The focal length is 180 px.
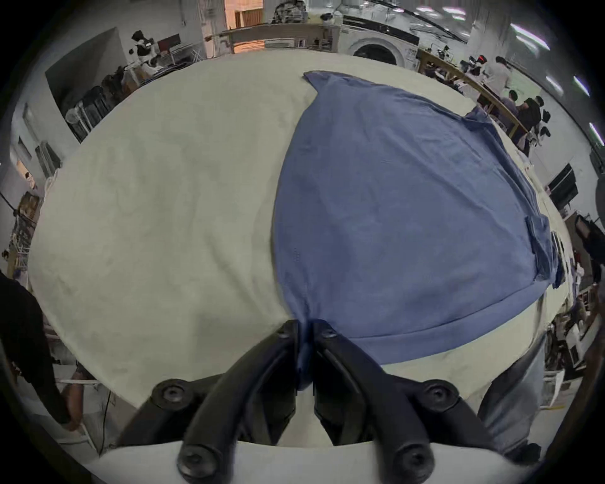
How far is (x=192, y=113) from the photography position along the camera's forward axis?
19.9 centimetres

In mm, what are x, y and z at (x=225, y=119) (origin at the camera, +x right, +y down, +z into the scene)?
(-103, -165, 190)

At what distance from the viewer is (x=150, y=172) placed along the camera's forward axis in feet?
0.505

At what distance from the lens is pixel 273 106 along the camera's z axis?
20.6 cm

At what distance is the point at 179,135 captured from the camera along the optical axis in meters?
0.178

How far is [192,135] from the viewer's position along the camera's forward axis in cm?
17.9

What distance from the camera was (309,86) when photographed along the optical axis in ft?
0.782

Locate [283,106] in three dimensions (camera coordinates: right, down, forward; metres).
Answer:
(-0.027, -0.193, 0.207)

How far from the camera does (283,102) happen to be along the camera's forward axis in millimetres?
210

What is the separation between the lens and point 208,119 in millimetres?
191

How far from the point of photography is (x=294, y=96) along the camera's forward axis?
0.718 ft

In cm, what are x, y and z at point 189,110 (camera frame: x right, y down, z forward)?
(-18.6, -21.7, 20.4)
